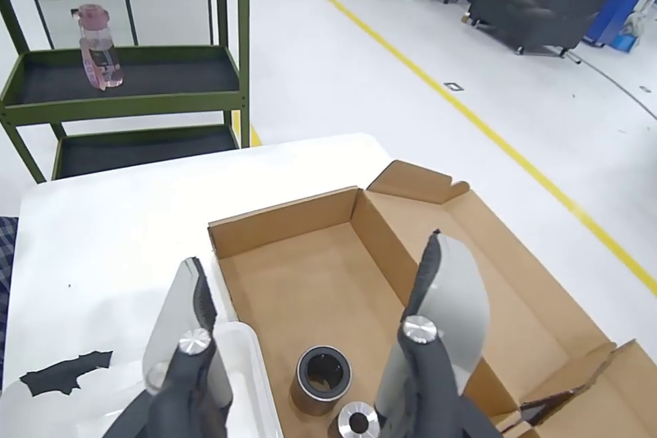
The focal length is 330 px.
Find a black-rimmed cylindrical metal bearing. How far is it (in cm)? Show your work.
Position in the image: (323, 375)
Edges: (295, 368), (345, 393)
Apparent span = sqrt((345 - 295)^2 + (393 - 368)^2) = 56 px
True span ≈ 5.0 cm
Depth = focal length * true span / apparent span = 330 * 5.0 / 56 = 29.5 cm
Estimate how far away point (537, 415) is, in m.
0.292
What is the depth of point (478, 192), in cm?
148.8
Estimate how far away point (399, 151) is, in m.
1.598
